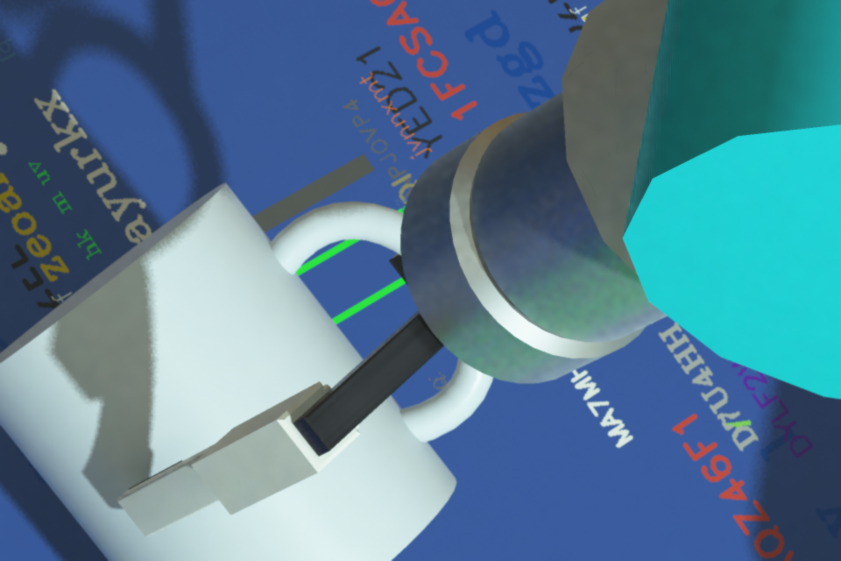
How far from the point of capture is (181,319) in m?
0.747

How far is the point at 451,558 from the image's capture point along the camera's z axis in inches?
35.75

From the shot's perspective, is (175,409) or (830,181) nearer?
(830,181)

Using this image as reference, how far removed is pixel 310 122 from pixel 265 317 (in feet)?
0.651

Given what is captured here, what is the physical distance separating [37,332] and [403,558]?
0.179m

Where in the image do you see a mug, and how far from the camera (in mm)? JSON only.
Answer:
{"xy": [207, 371], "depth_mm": 748}

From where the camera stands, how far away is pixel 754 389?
97.2 cm

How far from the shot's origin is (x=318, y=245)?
2.553 ft

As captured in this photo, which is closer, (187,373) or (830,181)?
(830,181)

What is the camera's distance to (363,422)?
0.766 m

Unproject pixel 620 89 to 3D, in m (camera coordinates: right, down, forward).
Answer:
(0.038, -0.037, 0.581)

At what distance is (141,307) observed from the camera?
2.443ft

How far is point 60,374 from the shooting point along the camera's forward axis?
0.748 m

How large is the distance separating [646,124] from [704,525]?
41.5 cm

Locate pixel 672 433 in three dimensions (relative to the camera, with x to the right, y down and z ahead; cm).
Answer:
(7.9, 4.8, 95.4)

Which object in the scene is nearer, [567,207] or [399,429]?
[567,207]

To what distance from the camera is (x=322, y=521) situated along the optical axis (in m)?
0.752

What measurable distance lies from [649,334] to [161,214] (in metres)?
0.164
